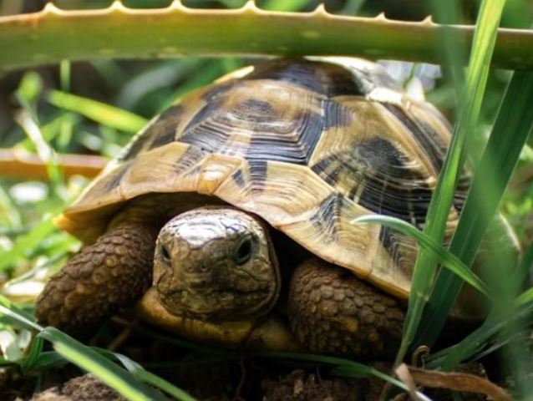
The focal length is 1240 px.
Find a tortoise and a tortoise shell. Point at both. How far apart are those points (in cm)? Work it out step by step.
Tortoise: pixel (263, 215), depth ≈ 37.3 cm
Tortoise shell: pixel (292, 161), depth ≈ 38.9 cm
Offset across the image ≈ 1.9 cm
Depth offset = 38.9 - 37.3 = 1.6 cm
Straight-line distance = √(offset across the image² + depth offset²) = √(1.9² + 1.6²) = 2.5 cm
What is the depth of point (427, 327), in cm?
35.0
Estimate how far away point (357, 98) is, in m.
0.419
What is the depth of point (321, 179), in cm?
38.4
